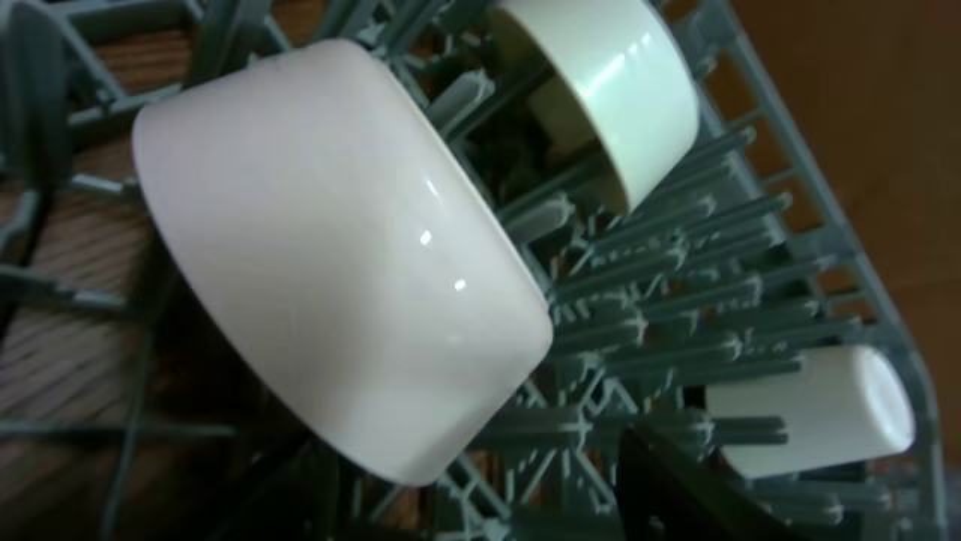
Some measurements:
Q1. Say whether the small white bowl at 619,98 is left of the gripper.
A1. No.

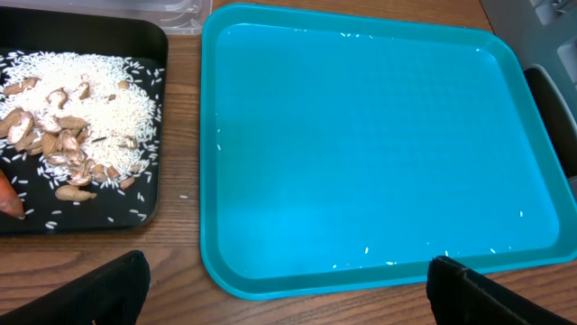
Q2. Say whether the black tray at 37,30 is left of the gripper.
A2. Yes.

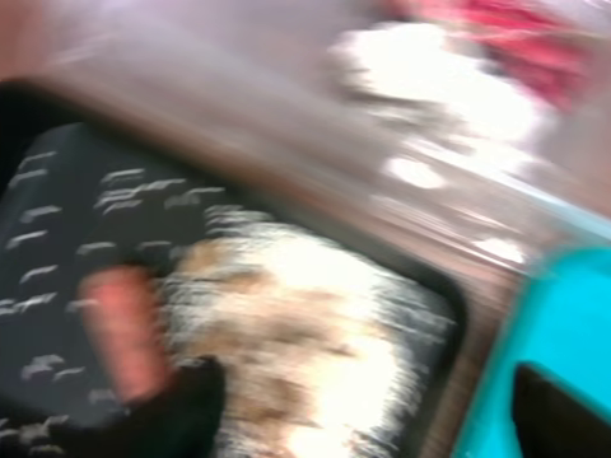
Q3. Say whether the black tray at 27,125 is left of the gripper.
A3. Yes.

